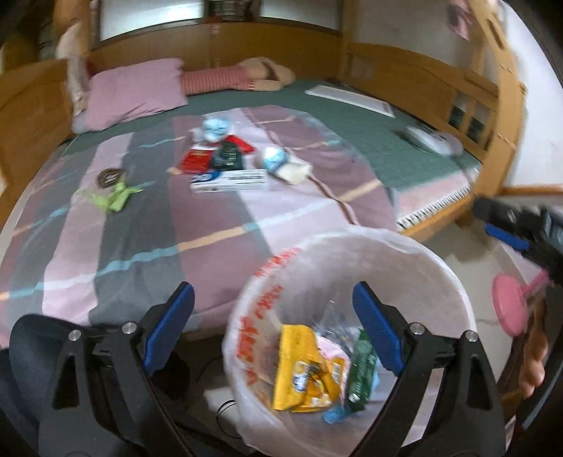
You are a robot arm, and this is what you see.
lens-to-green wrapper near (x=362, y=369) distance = 23 centimetres
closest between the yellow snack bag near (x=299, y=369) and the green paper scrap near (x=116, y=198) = the yellow snack bag
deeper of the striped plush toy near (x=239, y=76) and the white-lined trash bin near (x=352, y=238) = the striped plush toy
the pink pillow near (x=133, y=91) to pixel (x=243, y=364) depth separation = 52 centimetres
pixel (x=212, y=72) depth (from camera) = 94 centimetres
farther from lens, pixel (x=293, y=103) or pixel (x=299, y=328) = pixel (x=293, y=103)
